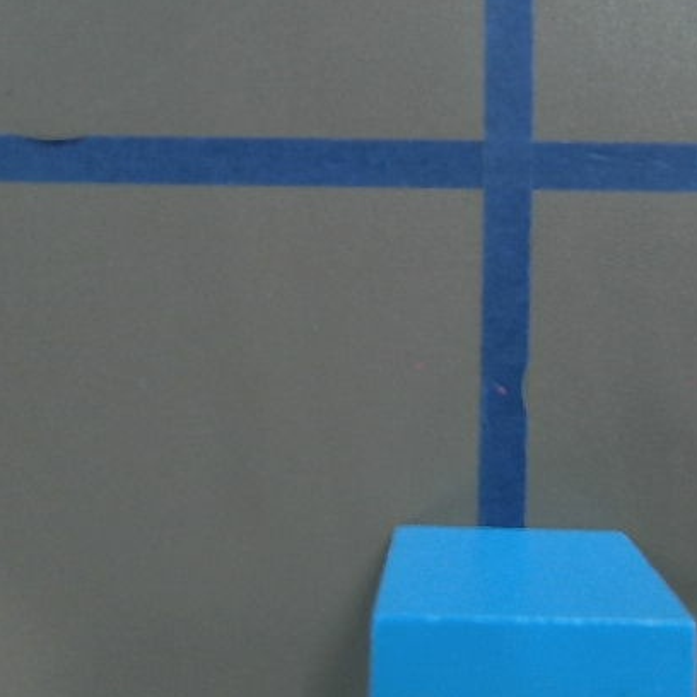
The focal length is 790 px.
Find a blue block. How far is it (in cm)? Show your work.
Position in the image: (511, 629)
Edge pixels: (373, 628), (694, 628)
Apparent size = 694 - 373 = 321 px
Real size ≈ 4.8 cm
Depth = focal length × real size / apparent size = 790 × 4.8 / 321 = 11.8 cm
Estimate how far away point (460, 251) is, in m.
0.168
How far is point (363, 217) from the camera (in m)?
0.168
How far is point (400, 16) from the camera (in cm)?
16.7
